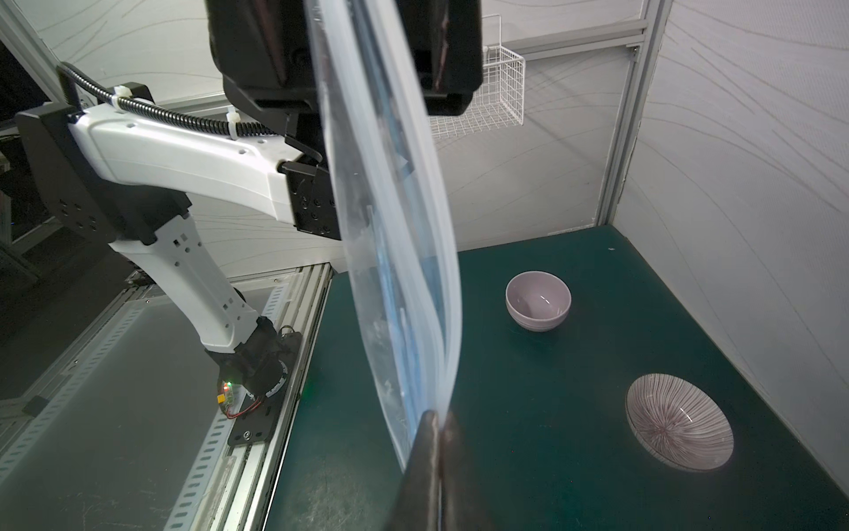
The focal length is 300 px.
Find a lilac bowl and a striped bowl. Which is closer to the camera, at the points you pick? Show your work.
Lilac bowl: at (538, 300), depth: about 60.3 cm
Striped bowl: at (679, 429), depth: about 40.7 cm
Comparison: 40.7 < 60.3
Closer to the camera: striped bowl
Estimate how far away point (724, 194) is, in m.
0.479
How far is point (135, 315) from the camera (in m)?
0.738
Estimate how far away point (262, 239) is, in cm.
74.1
